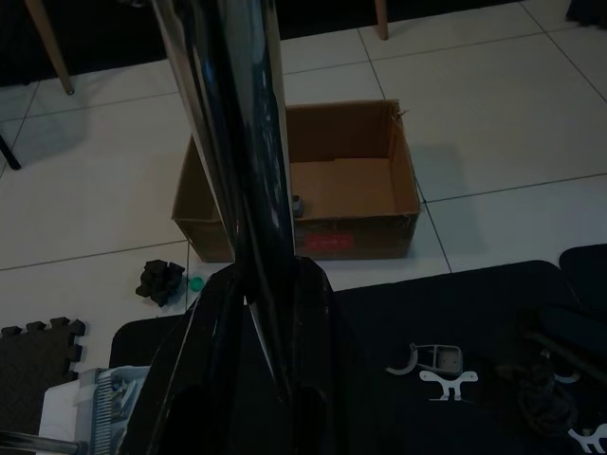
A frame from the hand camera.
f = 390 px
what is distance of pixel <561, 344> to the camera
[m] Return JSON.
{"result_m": 0.751}

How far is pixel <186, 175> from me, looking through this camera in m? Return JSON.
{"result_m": 0.818}

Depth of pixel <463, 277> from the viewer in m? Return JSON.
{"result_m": 0.844}

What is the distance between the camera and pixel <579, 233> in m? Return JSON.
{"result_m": 0.880}

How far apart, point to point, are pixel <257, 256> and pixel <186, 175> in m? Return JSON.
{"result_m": 0.782}

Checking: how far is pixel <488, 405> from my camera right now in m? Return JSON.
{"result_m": 0.719}

